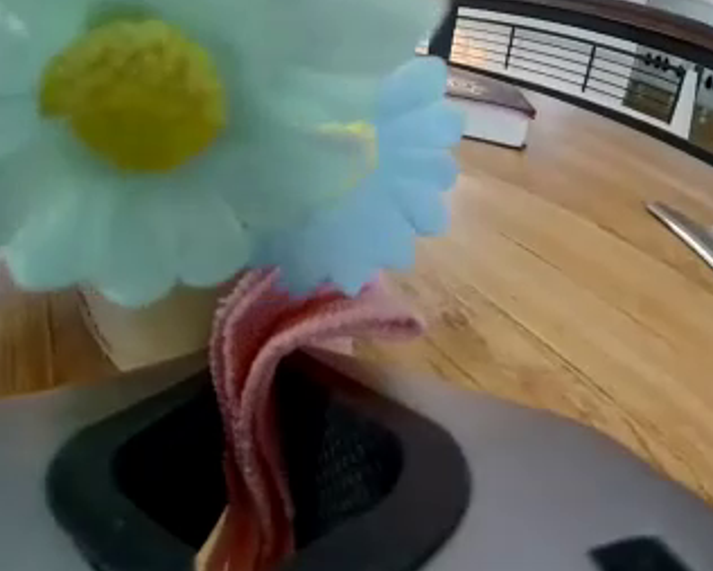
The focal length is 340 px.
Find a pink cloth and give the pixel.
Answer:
(262, 409)

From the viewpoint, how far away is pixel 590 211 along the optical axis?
283 millimetres

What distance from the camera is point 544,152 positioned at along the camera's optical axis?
367mm

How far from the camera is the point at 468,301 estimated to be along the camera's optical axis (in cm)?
19.3

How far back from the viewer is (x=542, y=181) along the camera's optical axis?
1.017 feet

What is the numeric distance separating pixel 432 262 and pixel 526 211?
116mm

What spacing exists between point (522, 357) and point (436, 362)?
0.043m

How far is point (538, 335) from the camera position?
183mm

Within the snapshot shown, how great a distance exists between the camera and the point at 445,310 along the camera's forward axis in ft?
0.613

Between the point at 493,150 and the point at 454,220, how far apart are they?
0.526ft

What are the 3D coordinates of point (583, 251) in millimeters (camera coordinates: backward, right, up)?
(-239, 164, 16)

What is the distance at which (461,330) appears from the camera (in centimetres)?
17.9

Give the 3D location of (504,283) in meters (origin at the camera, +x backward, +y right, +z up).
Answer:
(-0.207, 0.087, -0.001)

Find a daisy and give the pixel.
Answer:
(141,75)

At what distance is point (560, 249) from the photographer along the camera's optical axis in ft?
0.780
